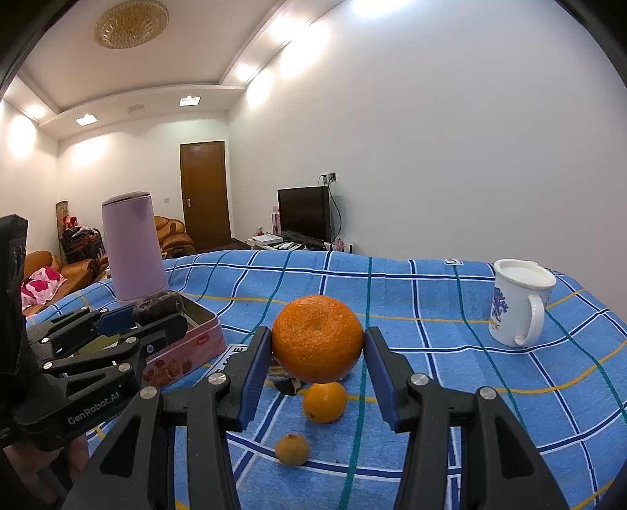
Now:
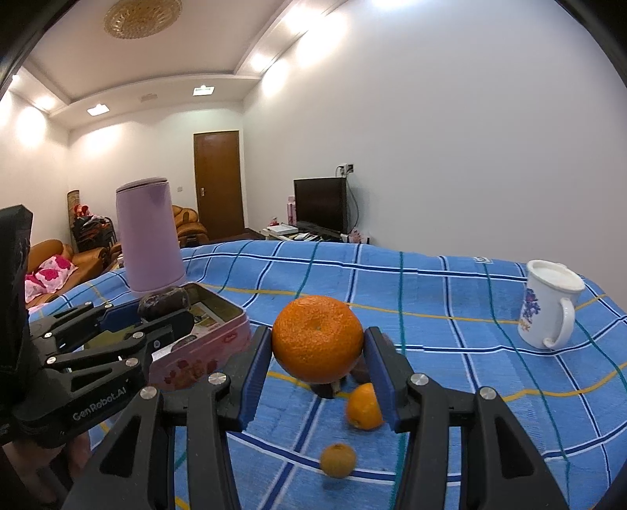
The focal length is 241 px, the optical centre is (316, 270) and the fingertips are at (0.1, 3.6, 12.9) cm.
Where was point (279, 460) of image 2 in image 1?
[240, 449]
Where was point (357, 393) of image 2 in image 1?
[313, 389]
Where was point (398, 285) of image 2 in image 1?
[366, 289]
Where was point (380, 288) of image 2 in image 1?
[348, 292]
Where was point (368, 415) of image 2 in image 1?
[322, 409]
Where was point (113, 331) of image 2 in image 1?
[109, 335]
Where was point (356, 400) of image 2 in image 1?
[311, 395]
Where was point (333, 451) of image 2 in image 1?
[287, 441]
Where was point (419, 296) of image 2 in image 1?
[387, 299]
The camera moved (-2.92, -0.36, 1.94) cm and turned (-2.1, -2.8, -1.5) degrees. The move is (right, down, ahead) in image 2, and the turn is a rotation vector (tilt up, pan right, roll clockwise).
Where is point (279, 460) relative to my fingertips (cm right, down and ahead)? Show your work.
Same point in image 1: (240, 449)
Lens distortion: too large to triangulate
Depth by eye ≈ 13.4 cm
Right of the camera ≈ -2.7 cm
Down from the camera ≈ 13.9 cm
From the fingertips = (right, down, depth) - fingertips = (-2.7, 13.9, 13.4) - (0.1, 3.6, 12.9) = (-2.8, 10.3, 0.5) cm
Would the fingertips close on that exact spot? no
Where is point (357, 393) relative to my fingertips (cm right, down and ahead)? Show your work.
Same point in image 1: (313, 389)
Lens distortion: too large to triangulate
Depth by eye ≈ 17.0 cm
Right of the camera ≈ 3.3 cm
Down from the camera ≈ 9.6 cm
From the fingertips = (right, down, depth) - fingertips = (3.3, 9.6, 17.0) - (0.1, 3.6, 12.9) = (3.2, 6.0, 4.1) cm
Would the fingertips close on that exact spot? no
